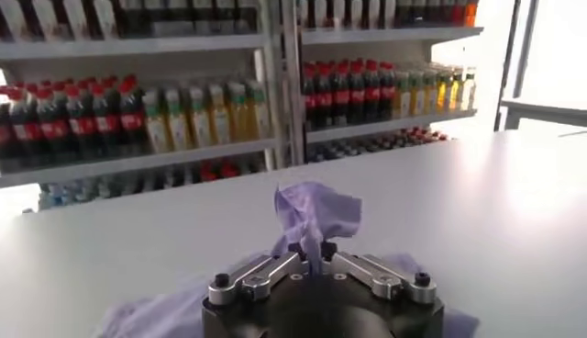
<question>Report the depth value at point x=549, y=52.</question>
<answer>approx. 221.8 centimetres</answer>
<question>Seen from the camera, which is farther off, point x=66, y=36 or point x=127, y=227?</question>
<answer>point x=66, y=36</answer>
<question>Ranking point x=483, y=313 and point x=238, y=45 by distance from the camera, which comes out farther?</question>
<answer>point x=238, y=45</answer>
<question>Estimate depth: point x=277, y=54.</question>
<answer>approx. 99.8 centimetres</answer>
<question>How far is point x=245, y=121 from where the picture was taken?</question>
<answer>approx. 109.5 centimetres</answer>
